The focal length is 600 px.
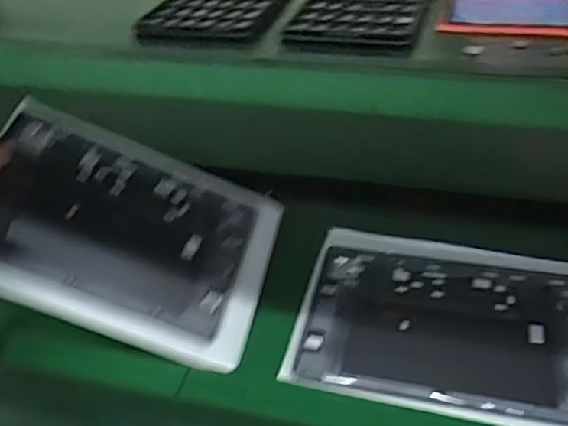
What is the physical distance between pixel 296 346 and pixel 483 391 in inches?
6.52

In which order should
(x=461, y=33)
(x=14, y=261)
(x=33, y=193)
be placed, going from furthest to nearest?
(x=461, y=33) → (x=33, y=193) → (x=14, y=261)

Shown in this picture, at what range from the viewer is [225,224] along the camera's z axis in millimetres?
628

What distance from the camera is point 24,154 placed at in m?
0.581

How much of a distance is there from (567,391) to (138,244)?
0.405 meters

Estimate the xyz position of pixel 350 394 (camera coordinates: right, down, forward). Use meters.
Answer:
(0.057, 0.155, 0.505)

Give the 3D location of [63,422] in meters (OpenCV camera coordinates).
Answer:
(-0.184, 0.175, 0.491)

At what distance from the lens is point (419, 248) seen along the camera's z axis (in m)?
0.642

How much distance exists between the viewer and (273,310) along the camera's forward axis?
578 mm

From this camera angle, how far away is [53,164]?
0.588m

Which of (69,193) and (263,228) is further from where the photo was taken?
(263,228)

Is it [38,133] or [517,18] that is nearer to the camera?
[38,133]

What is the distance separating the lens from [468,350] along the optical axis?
535 mm

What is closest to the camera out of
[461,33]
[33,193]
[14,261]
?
[14,261]

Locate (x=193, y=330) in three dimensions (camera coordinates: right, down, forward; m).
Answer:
(-0.084, 0.109, 0.552)

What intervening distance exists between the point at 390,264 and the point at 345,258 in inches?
1.86

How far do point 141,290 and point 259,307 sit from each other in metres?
0.113

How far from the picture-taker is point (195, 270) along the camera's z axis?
1.933ft

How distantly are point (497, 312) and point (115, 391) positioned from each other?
1.181 feet

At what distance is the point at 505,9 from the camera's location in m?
1.176

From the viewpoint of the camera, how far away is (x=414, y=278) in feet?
1.986

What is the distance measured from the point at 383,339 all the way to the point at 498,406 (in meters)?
0.114

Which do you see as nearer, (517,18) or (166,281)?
(166,281)
